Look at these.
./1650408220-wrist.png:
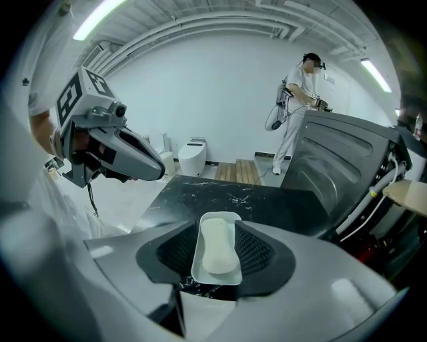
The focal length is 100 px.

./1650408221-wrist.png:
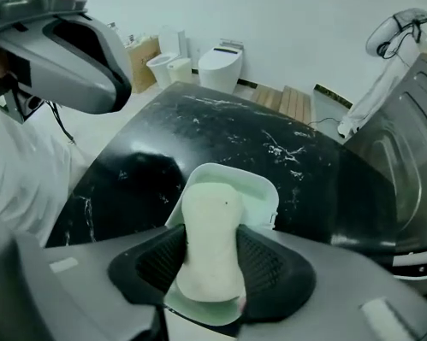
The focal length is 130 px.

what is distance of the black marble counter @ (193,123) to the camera 0.6 ft
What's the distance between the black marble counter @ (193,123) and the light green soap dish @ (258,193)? 0.4 ft
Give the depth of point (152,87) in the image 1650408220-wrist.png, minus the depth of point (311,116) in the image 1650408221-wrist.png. 1.2 ft
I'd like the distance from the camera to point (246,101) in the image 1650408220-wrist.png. 4.8 ft
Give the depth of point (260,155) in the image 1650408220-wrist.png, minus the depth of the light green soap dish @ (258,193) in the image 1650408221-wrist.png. 5.8 ft
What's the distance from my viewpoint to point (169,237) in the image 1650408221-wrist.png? 0.3 ft
